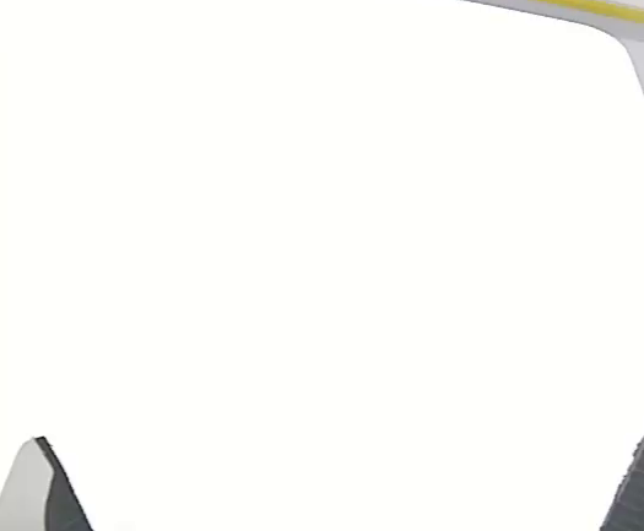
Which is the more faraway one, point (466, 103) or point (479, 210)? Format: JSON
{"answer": "point (466, 103)"}
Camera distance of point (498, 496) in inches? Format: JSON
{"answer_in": 7.6}
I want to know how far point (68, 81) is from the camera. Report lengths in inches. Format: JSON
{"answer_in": 13.3}
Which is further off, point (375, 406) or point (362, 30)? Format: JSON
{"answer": "point (362, 30)"}
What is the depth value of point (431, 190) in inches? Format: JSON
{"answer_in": 11.9}
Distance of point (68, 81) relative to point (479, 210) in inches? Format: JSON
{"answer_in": 8.8}
